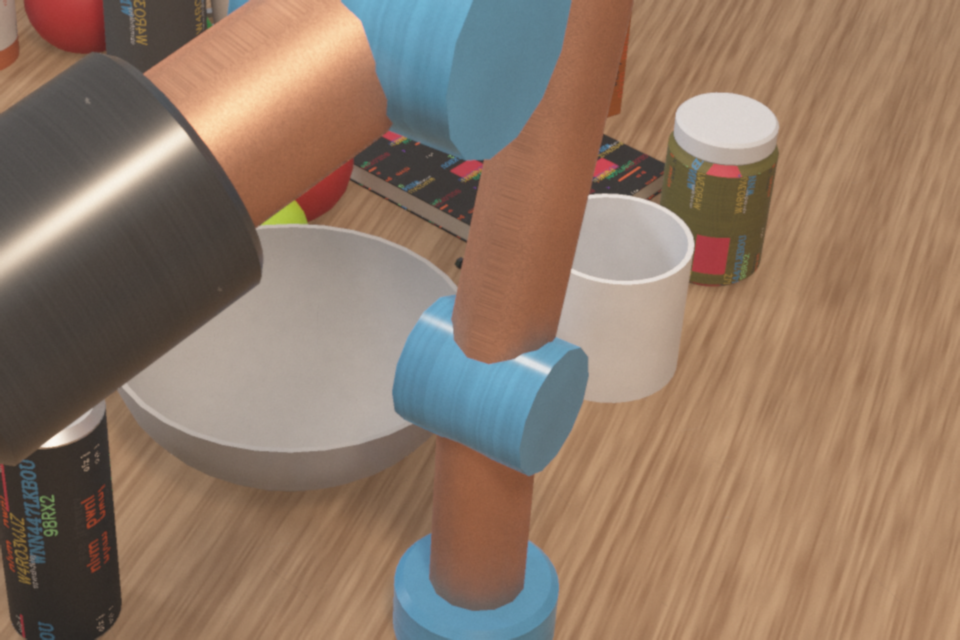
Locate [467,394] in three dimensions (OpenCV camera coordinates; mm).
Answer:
(-5, 32, 836)

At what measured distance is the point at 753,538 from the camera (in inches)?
40.05

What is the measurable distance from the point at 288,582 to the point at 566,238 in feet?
0.856

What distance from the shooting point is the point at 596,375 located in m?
1.087

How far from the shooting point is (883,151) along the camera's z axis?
1.322 meters

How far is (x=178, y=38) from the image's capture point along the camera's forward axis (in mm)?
1267

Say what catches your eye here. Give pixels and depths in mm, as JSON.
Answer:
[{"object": "bowl", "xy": [296, 366], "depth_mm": 1101}, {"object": "mug", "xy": [627, 312], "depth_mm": 1060}]

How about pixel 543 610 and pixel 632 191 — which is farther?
pixel 632 191

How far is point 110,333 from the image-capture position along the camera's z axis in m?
0.443

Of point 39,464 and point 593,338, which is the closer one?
point 39,464

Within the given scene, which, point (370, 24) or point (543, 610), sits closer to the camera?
point (370, 24)

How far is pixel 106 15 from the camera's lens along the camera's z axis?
4.168 ft

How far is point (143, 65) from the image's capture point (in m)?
1.273

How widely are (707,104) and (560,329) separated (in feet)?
0.583

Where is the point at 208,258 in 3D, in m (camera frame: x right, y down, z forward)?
(-0.062, -0.014, 0.451)

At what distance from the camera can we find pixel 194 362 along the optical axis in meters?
1.084

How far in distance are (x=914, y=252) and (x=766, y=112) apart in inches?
5.91

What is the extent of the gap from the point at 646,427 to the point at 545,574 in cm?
16.8
